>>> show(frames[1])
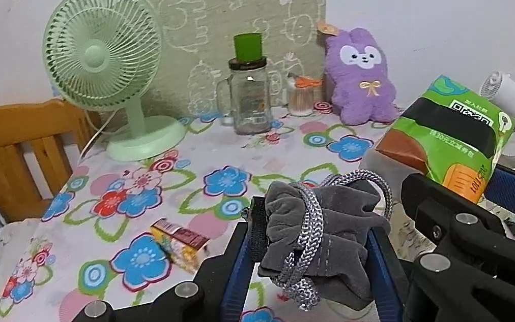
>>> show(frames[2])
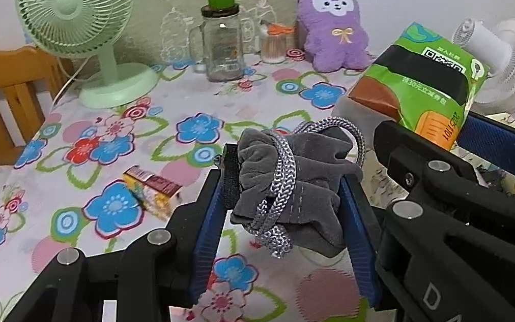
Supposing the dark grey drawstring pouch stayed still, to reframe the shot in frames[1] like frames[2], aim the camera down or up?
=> Down.
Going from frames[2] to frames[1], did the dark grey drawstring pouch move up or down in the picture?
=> Down.
